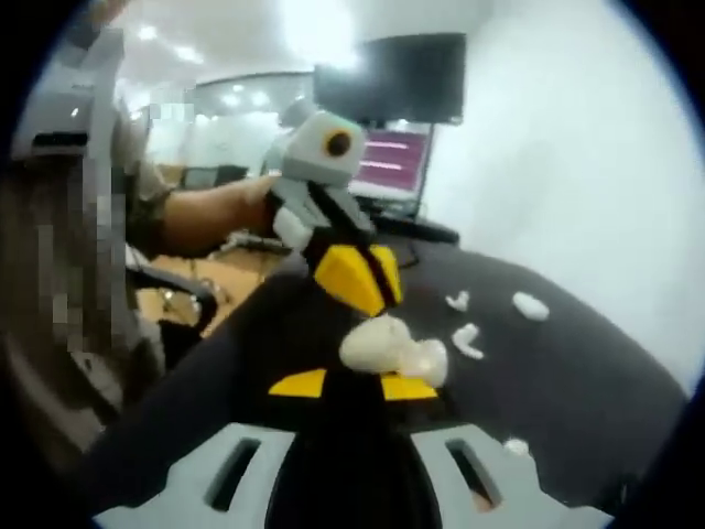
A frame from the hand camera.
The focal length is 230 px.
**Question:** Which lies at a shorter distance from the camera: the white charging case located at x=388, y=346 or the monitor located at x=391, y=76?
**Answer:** white charging case

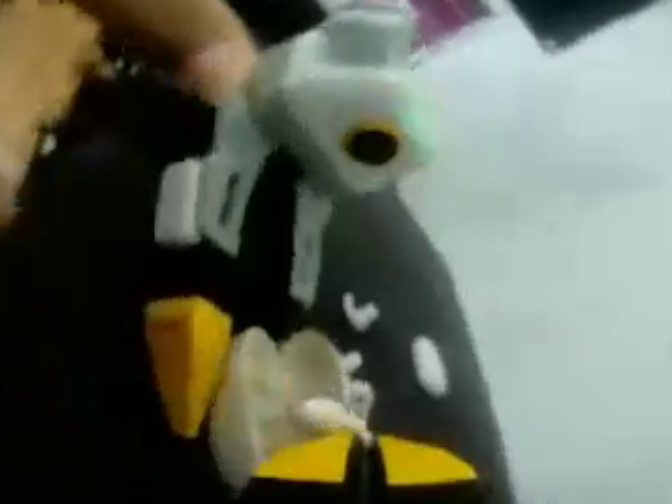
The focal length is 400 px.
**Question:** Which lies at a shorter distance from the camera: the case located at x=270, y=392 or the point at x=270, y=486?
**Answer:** point at x=270, y=486

